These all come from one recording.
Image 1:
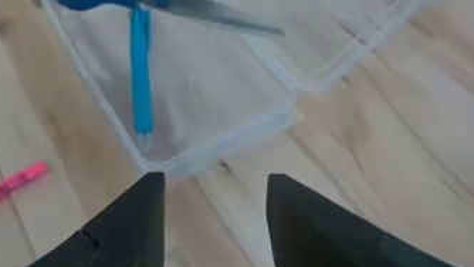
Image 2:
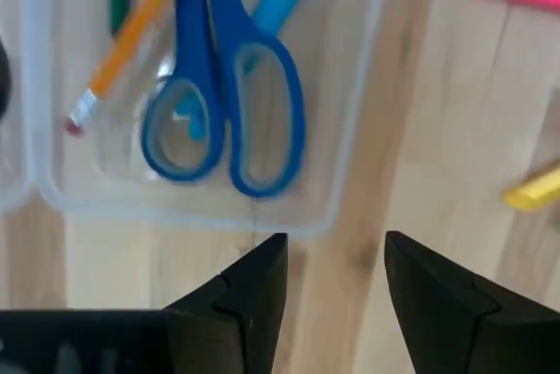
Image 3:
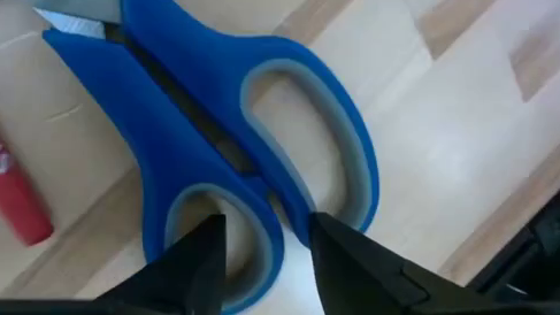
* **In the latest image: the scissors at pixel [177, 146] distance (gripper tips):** 1.6 inches
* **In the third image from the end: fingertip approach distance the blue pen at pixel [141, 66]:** 10.6 inches
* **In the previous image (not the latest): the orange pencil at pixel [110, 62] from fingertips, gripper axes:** left 3.6 inches, then up 2.3 inches, then forward 1.9 inches
